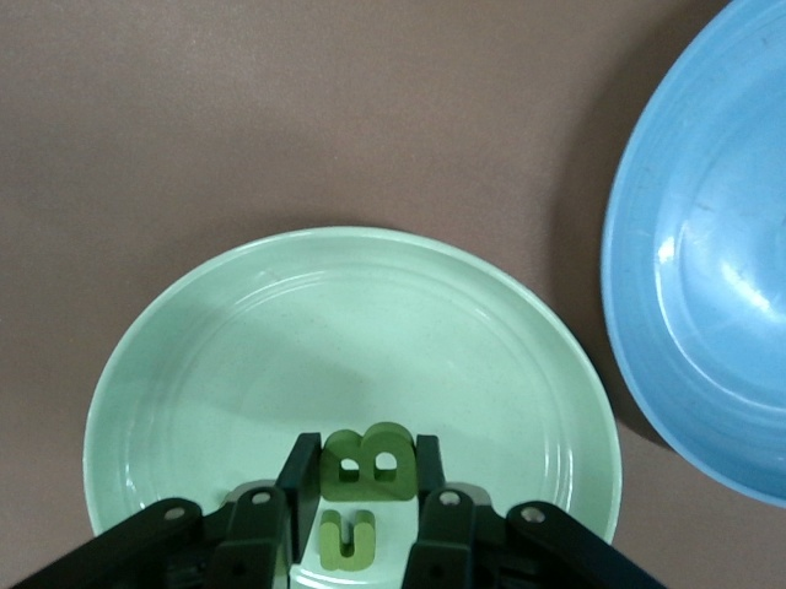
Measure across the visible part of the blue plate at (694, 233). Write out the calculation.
Actual span: about 13.9 cm
Edges: (693, 42), (693, 463)
Apparent span = 463 - 42 = 421 px
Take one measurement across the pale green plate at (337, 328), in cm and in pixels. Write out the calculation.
Actual span: about 17.4 cm
Edges: (101, 377), (601, 385)
Apparent span = sqrt((601 - 101)^2 + (385 - 377)^2) = 500 px
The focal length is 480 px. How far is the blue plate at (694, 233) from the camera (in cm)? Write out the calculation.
Depth = focal length * actual span / apparent span = 480 * 13.9 / 421 = 15.8 cm
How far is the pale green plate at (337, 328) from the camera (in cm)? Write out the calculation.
Depth = focal length * actual span / apparent span = 480 * 17.4 / 500 = 16.7 cm
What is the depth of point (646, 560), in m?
0.209
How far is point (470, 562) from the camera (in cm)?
9.0
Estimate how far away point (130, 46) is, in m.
0.171
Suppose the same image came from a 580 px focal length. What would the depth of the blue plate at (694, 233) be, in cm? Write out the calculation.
Depth = focal length * actual span / apparent span = 580 * 13.9 / 421 = 19.1 cm
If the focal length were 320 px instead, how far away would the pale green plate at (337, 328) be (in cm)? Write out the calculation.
Depth = focal length * actual span / apparent span = 320 * 17.4 / 500 = 11.1 cm
